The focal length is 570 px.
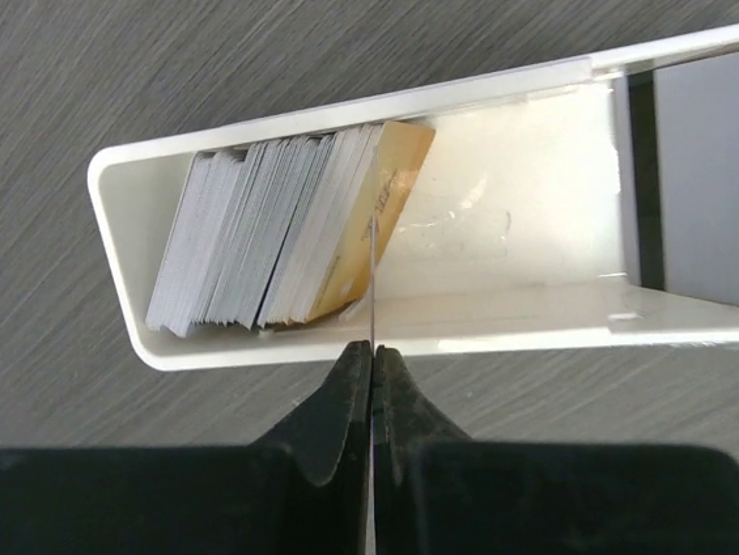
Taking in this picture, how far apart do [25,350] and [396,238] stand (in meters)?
0.261

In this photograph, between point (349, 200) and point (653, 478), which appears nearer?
point (653, 478)

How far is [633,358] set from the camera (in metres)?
0.255

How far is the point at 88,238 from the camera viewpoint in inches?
12.80

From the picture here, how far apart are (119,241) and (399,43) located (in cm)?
14.9

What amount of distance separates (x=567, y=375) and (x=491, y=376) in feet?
0.117

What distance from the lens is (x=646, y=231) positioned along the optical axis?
0.745 ft

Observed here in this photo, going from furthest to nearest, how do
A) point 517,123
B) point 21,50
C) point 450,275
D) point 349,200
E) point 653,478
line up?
point 21,50, point 450,275, point 517,123, point 349,200, point 653,478

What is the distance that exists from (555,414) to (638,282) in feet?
0.255

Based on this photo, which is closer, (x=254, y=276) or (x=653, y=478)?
(x=653, y=478)

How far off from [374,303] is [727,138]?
15.4 centimetres

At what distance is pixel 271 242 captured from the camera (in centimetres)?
22.6

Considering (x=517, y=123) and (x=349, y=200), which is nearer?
(x=349, y=200)

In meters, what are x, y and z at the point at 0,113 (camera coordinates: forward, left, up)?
(0.319, 0.207, 0.092)

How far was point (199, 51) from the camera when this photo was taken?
0.903 ft

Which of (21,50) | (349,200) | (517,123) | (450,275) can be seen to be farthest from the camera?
(21,50)

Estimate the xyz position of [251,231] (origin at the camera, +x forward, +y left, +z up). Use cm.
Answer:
(22.7, 4.7, 1.9)

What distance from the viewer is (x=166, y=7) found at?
27.4cm

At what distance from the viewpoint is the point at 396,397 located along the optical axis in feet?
0.333

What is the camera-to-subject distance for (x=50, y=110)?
0.309 m

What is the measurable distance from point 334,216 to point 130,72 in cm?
15.4

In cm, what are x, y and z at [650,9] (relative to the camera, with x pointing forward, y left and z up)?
(21.7, -11.0, 10.4)

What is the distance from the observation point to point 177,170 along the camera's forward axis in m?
0.240
